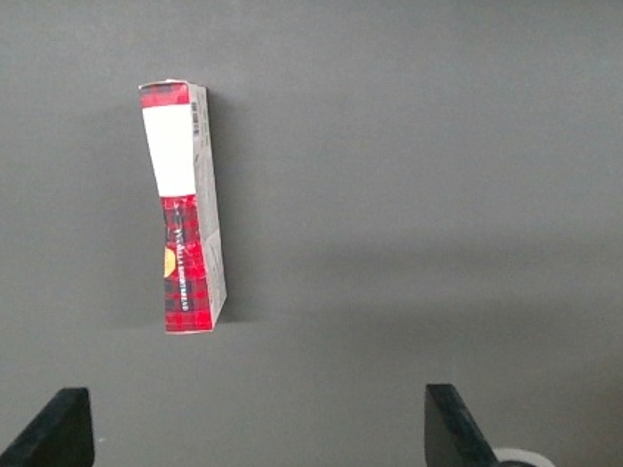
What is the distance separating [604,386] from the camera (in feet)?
1.935

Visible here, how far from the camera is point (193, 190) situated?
1.517 ft

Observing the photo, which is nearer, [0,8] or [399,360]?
[0,8]

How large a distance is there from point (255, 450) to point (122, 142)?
33.7 cm

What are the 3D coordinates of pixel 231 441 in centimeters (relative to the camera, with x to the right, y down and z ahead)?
(-8.2, 21.3, 59.3)

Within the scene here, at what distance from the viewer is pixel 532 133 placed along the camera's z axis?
1.716 ft

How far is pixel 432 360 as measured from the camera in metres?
0.579

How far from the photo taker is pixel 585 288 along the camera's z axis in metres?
0.561

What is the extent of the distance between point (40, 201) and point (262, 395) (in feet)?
0.939

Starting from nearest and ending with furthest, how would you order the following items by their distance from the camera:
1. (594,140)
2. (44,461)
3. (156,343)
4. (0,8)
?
(44,461) < (0,8) < (594,140) < (156,343)

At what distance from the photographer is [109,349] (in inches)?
22.11

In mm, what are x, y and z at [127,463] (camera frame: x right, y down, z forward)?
(-191, 238, 596)

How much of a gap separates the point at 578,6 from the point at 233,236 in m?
0.371

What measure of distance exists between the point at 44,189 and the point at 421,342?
0.390 metres

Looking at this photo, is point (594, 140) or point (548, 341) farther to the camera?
point (548, 341)

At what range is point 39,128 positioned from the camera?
50.8cm

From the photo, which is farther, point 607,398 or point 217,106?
point 607,398

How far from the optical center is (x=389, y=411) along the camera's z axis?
23.30 inches

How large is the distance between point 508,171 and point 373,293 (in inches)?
6.72

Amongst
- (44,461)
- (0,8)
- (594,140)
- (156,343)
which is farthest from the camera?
(156,343)

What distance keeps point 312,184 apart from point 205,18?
0.577 feet

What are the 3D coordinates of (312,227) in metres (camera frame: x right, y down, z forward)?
(0.001, -0.006, 0.539)

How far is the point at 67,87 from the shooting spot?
1.641 feet
